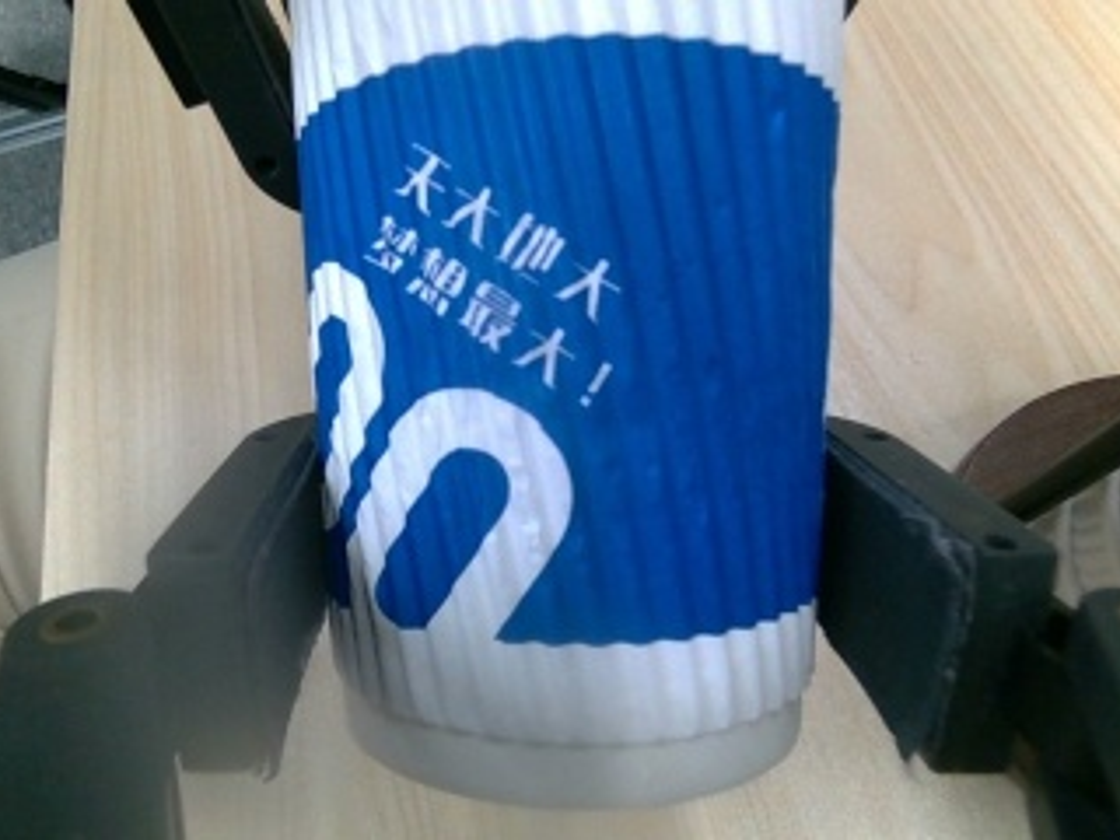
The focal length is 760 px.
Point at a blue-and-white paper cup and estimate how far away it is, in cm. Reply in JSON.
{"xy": [568, 148], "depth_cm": 5.5}
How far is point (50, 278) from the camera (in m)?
0.309
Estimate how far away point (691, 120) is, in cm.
5.5
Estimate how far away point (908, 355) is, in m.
0.194
